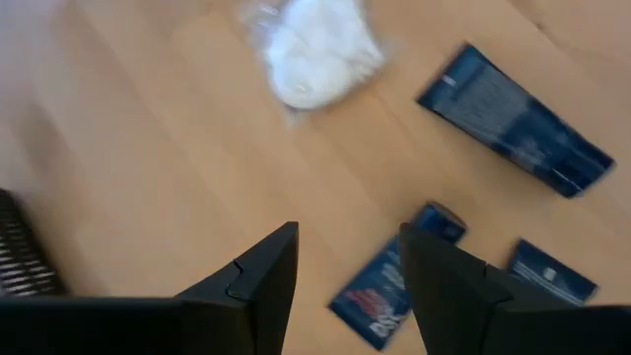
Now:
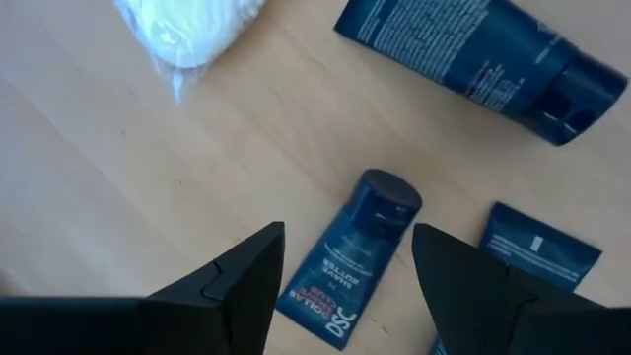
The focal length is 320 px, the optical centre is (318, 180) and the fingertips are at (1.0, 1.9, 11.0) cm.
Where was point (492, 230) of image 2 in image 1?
[516, 258]
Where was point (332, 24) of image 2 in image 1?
[412, 96]
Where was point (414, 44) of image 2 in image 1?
[474, 119]
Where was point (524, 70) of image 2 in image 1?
[549, 145]
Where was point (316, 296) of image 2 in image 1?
[370, 297]
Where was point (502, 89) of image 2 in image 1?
[533, 156]
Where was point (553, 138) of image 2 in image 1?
[565, 192]
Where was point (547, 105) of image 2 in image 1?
[563, 170]
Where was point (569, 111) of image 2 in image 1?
[577, 177]
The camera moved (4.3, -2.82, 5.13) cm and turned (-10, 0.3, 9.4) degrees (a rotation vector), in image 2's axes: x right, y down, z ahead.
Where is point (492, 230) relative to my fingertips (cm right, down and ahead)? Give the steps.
Same point in image 1: (516, 258)
Lens distortion: small
Without the rotation = (516, 258) rotated by (10, -0.3, -9.4) degrees = (516, 169)
Parallax in y = 169 - 230 = -61 px
Pixels from centre = 169 - 180 = -11 px
Depth = (focal length * move down - pixels from centre * move ahead) / parallax = (320 * (-2.82) - (-11) * 5.13) / (-61) = (-902.4 - (-56.43)) / (-61) = -845.97 / (-61) = 13.9 cm
Right of the camera = (x - centre x) * depth / focal length = (492 - 318) * 13.9 / 320 = 7.6 cm
Down from the camera = (y - centre y) * depth / focal length = (230 - 180) * 13.9 / 320 = 2.2 cm
From the fingertips = (right, down, depth) - fingertips = (7.6, 2.2, 13.9) - (1.0, 1.9, 11.0) = (6.6, 0.3, 2.9) cm
Between the fingers? no
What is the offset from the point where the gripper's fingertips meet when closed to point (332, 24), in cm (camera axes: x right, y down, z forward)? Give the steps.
Same point in image 1: (412, 96)
Lens distortion: small
Without the rotation = (412, 96) rotated by (10, -0.3, -9.4) degrees = (396, 18)
Parallax in x = 396 - 332 = 64 px
Pixels from centre = 396 - 318 = 78 px
Depth = (focal length * move right - pixels from centre * move ahead) / parallax = (320 * 4.3 - 78 * 5.13) / 64 = (1376 - 400.14) / 64 = 975.86 / 64 = 15.2 cm
Right of the camera = (x - centre x) * depth / focal length = (332 - 318) * 15.2 / 320 = 0.7 cm
Down from the camera = (y - centre y) * depth / focal length = (24 - 180) * 15.2 / 320 = -7.4 cm
From the fingertips = (right, down, depth) - fingertips = (0.7, -7.4, 15.2) - (1.0, 1.9, 11.0) = (-0.3, -9.3, 4.2) cm
Between the fingers? no
